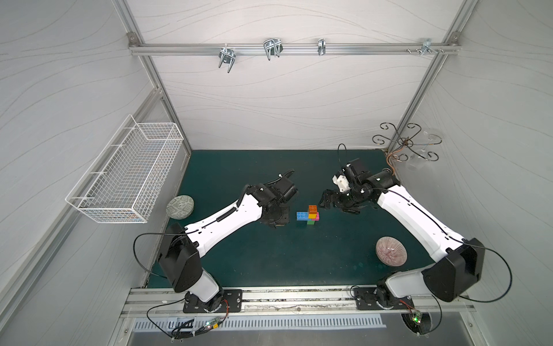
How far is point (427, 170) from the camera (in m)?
0.932
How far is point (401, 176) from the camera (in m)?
1.174
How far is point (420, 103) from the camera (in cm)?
100.6
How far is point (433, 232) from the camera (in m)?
0.449
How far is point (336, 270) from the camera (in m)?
0.826
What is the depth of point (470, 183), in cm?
75.4
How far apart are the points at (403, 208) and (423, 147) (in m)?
0.501
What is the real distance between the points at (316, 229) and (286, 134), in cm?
55.3
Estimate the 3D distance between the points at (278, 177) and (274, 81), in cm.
51.3
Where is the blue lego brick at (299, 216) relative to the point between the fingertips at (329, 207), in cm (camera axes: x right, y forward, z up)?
-10.2, 11.1, -5.7
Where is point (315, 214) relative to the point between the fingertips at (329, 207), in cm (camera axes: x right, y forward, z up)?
-3.9, 7.5, -4.2
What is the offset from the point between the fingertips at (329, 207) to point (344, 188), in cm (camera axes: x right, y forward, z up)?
3.7, -7.0, 7.7
